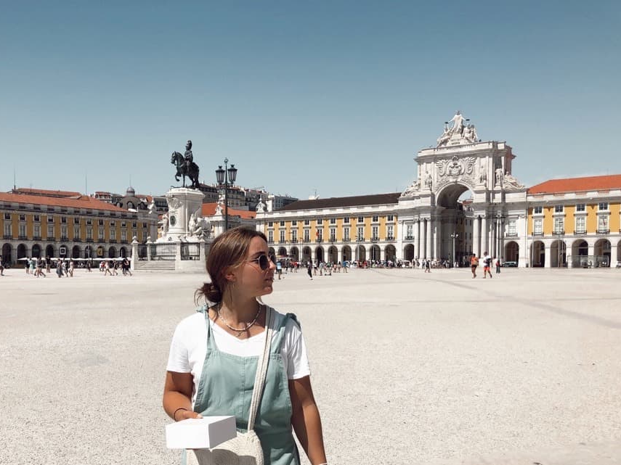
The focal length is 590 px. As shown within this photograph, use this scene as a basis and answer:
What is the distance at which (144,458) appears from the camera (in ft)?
13.4

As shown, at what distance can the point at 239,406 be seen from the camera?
2170 millimetres

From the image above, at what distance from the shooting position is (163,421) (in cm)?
489

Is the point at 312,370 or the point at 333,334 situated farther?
the point at 333,334

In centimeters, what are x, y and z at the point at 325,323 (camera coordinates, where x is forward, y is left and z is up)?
(1085, -28, -168)

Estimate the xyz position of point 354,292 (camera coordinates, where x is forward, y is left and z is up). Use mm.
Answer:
(19749, -1490, -2029)

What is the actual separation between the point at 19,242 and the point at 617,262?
7541 centimetres

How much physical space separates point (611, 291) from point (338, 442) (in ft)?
57.7

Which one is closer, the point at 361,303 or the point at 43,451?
the point at 43,451

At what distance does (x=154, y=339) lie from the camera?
8783 mm

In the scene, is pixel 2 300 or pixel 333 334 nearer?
pixel 333 334

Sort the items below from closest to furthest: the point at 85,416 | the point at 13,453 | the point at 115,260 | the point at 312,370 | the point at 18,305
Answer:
the point at 13,453
the point at 85,416
the point at 312,370
the point at 18,305
the point at 115,260

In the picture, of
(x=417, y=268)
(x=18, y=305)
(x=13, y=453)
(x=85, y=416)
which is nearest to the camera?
(x=13, y=453)

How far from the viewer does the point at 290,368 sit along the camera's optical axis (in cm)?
227

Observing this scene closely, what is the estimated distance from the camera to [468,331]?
9.76 meters

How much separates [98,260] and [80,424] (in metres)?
64.0

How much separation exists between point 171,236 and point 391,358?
36108 mm

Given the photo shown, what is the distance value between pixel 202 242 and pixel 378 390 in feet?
115

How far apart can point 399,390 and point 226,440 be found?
4.11 meters

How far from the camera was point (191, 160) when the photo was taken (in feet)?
137

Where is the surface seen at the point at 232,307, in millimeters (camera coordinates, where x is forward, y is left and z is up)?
(2334, 312, -297)

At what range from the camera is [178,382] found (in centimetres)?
229

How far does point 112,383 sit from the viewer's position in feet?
20.1
